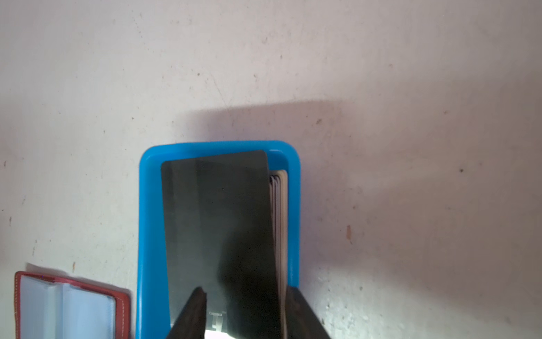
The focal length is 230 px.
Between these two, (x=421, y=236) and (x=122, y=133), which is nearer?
(x=421, y=236)

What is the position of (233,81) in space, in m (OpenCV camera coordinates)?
(-0.027, -0.058, 0.160)

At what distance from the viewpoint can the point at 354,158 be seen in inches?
5.41

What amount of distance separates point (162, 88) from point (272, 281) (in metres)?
0.159

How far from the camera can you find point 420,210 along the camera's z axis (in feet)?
0.422

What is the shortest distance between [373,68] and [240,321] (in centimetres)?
13.5

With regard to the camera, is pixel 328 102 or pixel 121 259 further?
pixel 121 259

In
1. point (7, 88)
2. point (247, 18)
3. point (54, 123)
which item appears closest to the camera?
point (247, 18)

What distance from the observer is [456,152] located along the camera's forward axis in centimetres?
12.6

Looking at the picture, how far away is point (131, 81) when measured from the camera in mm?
187

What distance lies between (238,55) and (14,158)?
0.293 m

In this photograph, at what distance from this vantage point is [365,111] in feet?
0.449

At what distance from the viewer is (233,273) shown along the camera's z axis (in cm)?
9.3

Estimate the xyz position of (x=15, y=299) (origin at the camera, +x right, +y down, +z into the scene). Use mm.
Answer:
(-268, 128, 214)

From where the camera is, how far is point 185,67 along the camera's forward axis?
0.172m

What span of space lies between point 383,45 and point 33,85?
13.44 inches

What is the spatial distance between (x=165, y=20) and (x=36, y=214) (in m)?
0.232

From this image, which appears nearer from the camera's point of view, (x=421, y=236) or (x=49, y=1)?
(x=421, y=236)

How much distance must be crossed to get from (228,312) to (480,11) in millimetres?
173

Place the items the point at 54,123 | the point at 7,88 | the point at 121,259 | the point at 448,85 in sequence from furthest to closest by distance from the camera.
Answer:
1. the point at 7,88
2. the point at 54,123
3. the point at 121,259
4. the point at 448,85

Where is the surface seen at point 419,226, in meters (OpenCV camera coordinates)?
(0.074, 0.027, 0.129)

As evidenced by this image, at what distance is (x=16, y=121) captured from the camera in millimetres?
237

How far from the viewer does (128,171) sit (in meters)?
0.185
